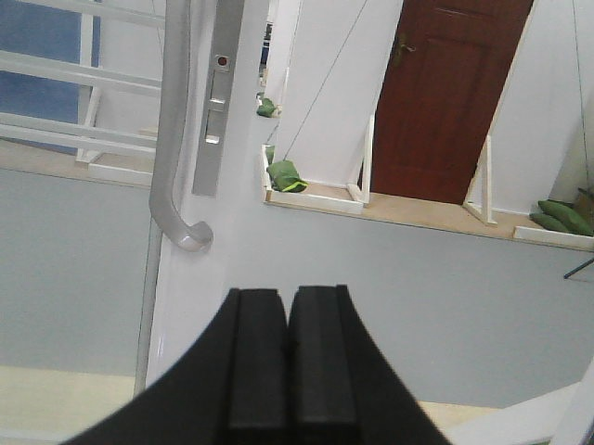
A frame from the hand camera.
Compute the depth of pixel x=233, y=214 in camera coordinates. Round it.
~52 cm
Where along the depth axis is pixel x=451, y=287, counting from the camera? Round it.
~221 cm
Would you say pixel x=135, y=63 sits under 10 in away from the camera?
no
